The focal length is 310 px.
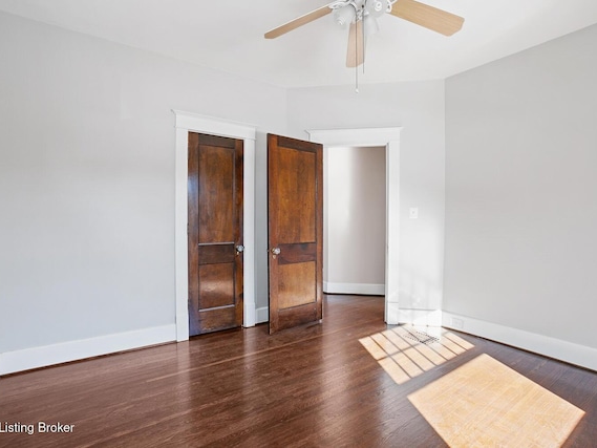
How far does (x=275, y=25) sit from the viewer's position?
2.63m

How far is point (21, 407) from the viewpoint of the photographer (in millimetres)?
2007

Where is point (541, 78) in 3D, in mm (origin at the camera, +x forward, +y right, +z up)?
(2961, 2276, 1366)

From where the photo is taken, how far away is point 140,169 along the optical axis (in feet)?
9.76

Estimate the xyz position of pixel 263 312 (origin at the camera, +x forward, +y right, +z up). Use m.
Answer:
(3.80, -0.43, -1.08)

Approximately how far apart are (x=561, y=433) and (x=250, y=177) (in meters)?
3.27

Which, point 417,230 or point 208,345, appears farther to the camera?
point 417,230

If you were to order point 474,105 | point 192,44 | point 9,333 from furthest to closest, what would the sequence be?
point 474,105
point 192,44
point 9,333

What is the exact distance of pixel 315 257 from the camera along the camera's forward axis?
3.83 m

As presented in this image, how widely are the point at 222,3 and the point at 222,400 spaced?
2.89m

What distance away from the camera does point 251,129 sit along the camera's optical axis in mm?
3629

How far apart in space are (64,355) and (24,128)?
6.33ft

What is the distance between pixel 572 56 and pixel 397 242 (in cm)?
230

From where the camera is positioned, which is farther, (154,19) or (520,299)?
(520,299)

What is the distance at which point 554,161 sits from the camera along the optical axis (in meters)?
2.89

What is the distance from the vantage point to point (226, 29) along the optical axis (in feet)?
8.82

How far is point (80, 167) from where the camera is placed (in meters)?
2.69

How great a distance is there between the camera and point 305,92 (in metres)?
3.92

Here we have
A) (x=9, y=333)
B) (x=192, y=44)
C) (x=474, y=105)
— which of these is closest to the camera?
(x=9, y=333)

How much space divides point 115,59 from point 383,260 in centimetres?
449

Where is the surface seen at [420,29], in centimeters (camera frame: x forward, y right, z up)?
(267, 104, 166)

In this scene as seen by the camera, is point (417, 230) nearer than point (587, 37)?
No

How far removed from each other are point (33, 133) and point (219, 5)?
6.06ft
